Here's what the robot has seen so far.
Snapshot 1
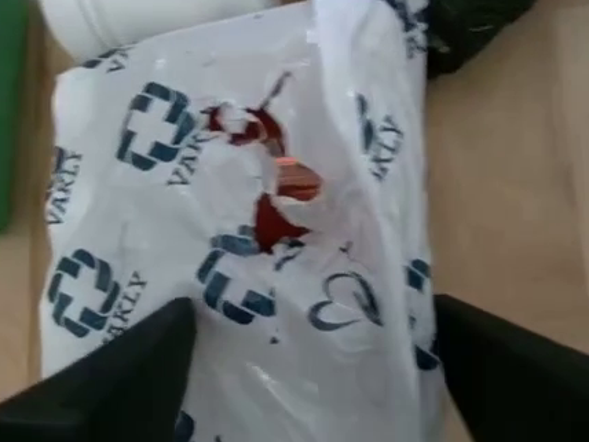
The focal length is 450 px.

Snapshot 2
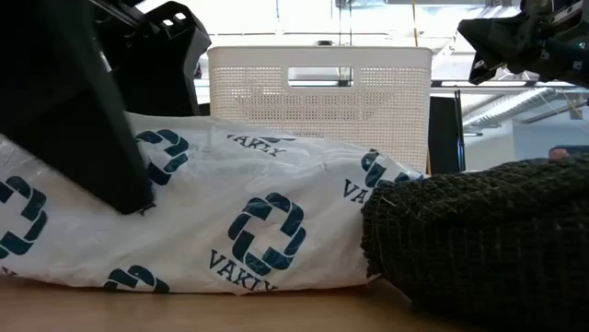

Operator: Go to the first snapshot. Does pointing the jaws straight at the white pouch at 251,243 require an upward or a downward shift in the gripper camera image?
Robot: up
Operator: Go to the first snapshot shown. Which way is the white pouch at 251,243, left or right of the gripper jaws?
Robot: left
